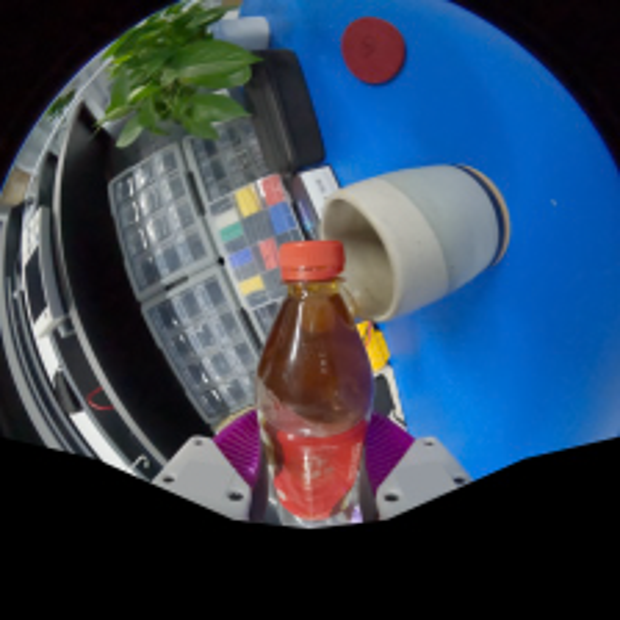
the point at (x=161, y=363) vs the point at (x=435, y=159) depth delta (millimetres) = 342
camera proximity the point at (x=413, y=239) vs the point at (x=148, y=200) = point at (x=413, y=239)
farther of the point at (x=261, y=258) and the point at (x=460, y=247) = point at (x=261, y=258)
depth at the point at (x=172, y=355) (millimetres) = 399
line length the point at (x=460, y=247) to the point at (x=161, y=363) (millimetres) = 599
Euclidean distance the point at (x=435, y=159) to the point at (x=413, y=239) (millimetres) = 116
